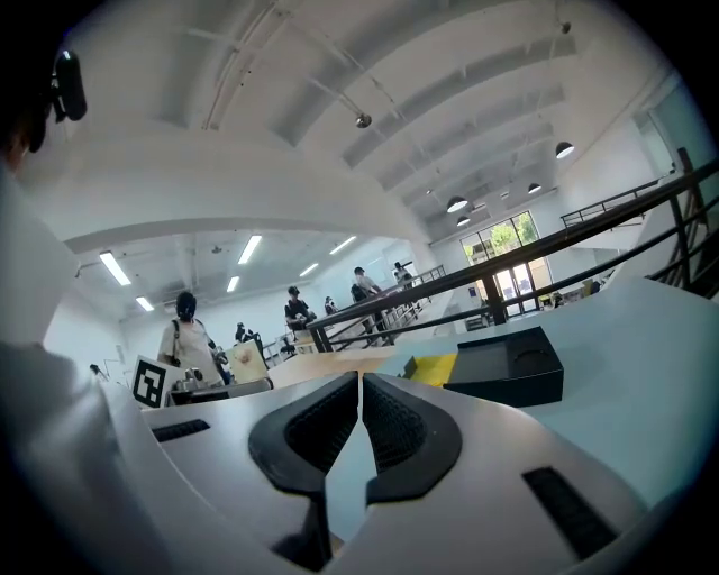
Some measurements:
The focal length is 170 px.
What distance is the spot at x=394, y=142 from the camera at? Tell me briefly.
2.85 m, roughly.

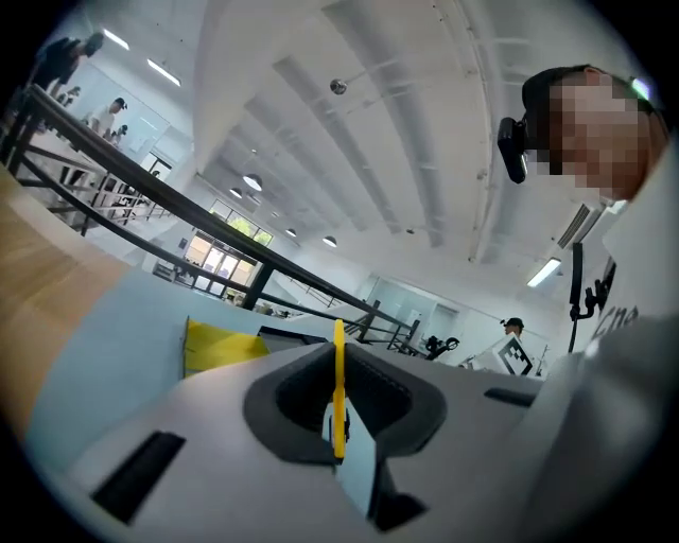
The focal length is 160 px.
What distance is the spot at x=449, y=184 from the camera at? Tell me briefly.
2.54 m, roughly.

